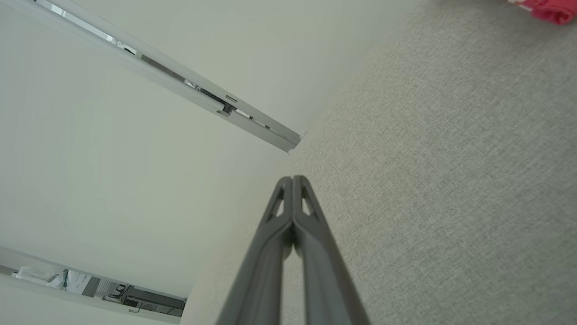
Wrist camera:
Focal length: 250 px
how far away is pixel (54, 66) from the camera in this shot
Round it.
65 centimeters
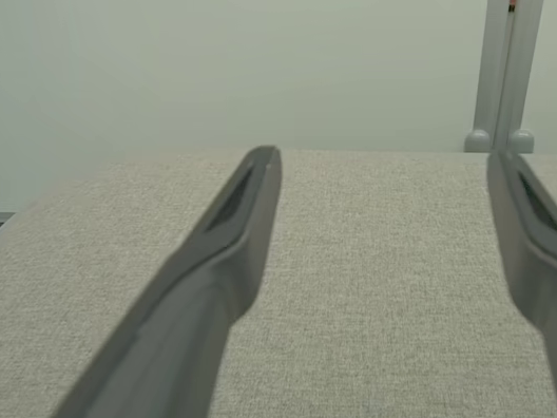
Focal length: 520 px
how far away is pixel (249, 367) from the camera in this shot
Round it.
27 centimeters
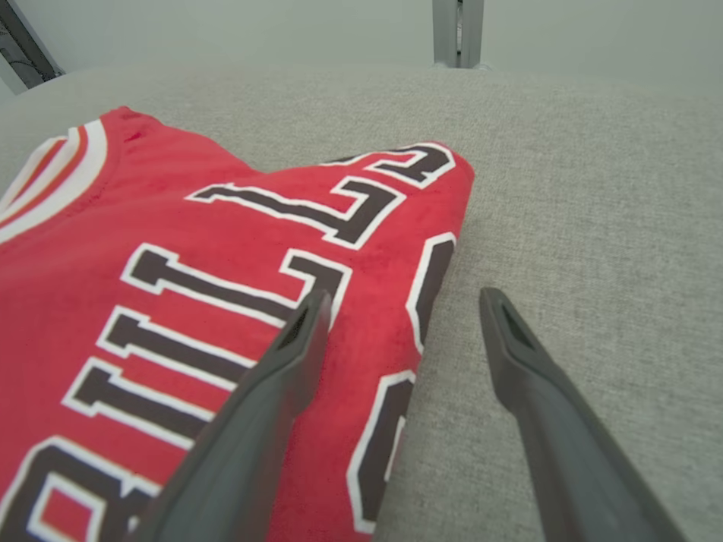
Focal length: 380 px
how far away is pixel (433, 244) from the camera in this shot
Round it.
12 centimeters
